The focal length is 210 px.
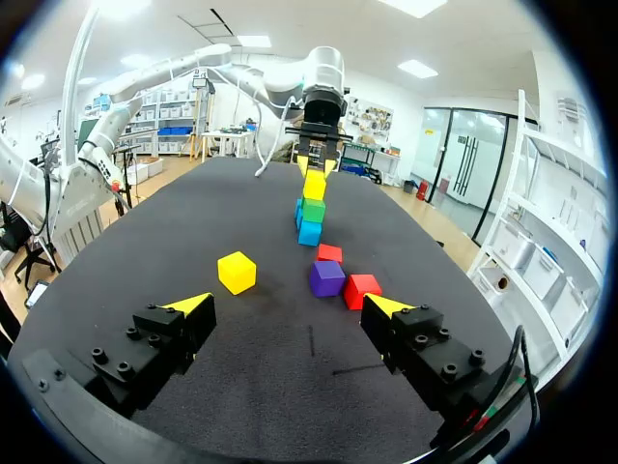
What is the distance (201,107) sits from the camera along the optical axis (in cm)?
369.3

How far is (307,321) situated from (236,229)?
19.2 cm

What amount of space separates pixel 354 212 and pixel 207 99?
4.835 meters

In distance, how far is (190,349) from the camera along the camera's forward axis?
6.7cm

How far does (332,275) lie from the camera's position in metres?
0.214

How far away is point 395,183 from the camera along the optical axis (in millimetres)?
4605

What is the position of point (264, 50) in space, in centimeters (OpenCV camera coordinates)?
(-69.4, -386.3, 325.6)

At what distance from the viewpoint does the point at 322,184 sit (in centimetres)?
31.6

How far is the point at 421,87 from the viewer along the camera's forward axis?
325.8 centimetres

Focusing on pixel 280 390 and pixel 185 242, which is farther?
pixel 185 242

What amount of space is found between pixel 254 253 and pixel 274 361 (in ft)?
0.511

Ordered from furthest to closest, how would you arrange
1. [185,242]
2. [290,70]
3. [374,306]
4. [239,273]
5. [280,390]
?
[290,70]
[185,242]
[239,273]
[280,390]
[374,306]

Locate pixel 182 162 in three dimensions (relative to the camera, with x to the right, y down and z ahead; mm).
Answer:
(-2285, -1263, 3569)

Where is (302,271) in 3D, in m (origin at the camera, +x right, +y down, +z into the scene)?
(0.009, 0.060, 0.261)

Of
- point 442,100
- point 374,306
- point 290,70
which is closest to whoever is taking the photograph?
point 374,306

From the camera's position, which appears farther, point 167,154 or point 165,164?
point 167,154

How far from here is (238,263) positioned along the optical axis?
8.11 inches

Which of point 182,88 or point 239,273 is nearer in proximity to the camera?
point 239,273

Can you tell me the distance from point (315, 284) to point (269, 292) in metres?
0.052

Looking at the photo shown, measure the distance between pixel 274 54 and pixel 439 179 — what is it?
4.698 metres

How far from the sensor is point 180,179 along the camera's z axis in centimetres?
49.1

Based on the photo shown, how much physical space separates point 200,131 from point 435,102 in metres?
5.653

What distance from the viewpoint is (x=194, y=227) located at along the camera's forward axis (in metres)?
0.303
